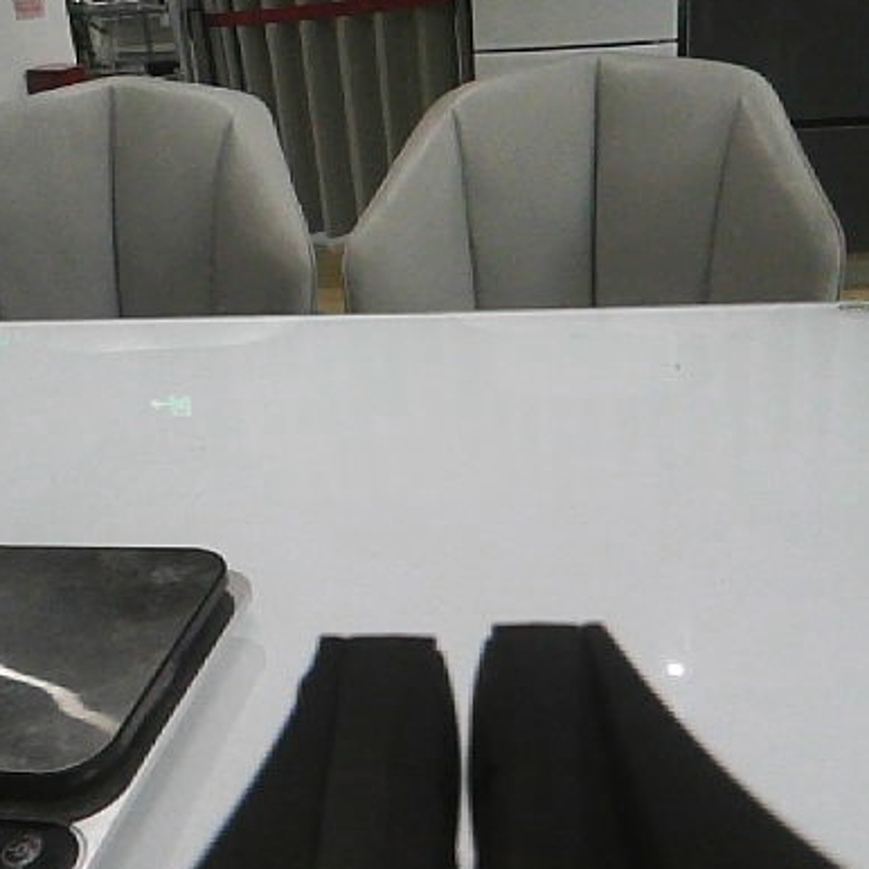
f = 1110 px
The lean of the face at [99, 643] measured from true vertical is 89 deg.
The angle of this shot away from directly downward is 67 deg.
